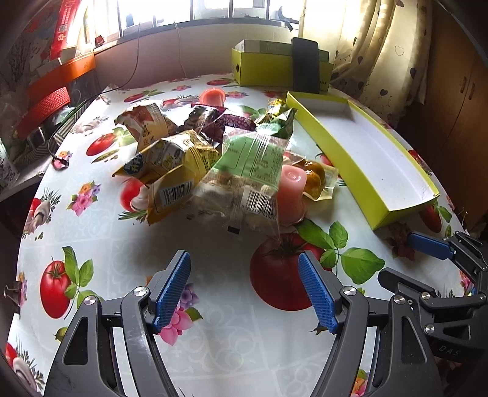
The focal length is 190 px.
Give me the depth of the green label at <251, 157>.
131 mm
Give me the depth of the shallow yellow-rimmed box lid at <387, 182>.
203 mm
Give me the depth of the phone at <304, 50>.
331 mm
